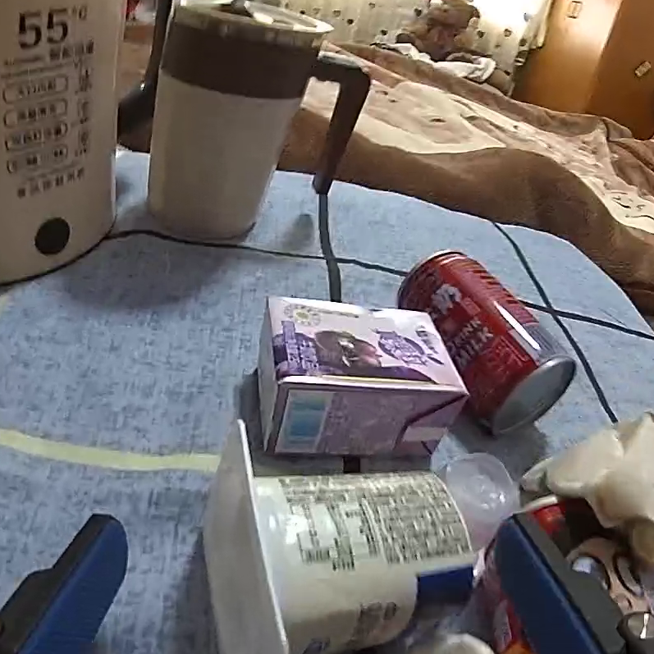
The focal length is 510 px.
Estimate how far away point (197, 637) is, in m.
0.131
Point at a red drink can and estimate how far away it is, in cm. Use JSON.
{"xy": [514, 365], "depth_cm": 19.7}
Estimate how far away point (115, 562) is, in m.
0.107
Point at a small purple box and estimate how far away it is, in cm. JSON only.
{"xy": [349, 380], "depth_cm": 16.8}
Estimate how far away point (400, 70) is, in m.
1.455
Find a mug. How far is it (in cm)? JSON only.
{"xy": [240, 65], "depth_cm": 21.2}
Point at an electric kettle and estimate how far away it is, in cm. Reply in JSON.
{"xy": [3, 9], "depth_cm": 13.5}
